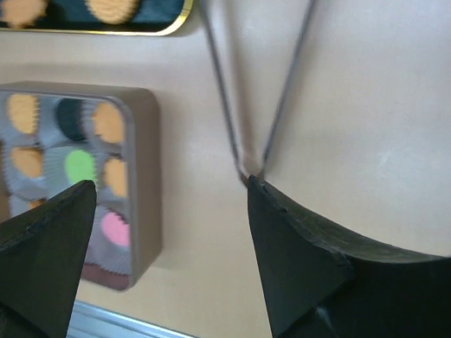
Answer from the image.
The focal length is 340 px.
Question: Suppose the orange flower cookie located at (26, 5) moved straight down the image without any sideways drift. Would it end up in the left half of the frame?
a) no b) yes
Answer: b)

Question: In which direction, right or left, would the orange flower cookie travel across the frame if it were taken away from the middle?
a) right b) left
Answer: b)

